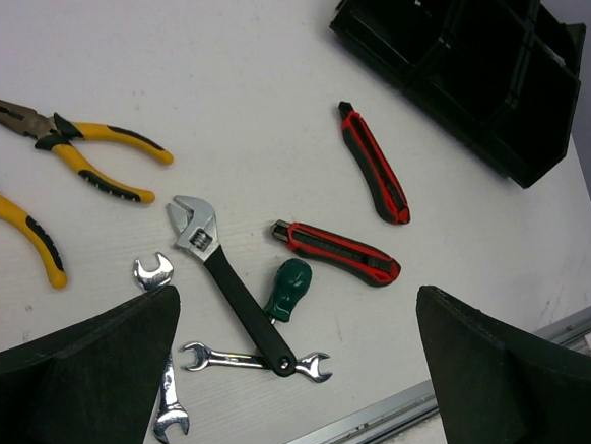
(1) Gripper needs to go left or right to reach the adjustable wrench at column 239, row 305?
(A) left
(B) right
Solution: A
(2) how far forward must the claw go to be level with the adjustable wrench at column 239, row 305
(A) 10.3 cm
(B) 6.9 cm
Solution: A
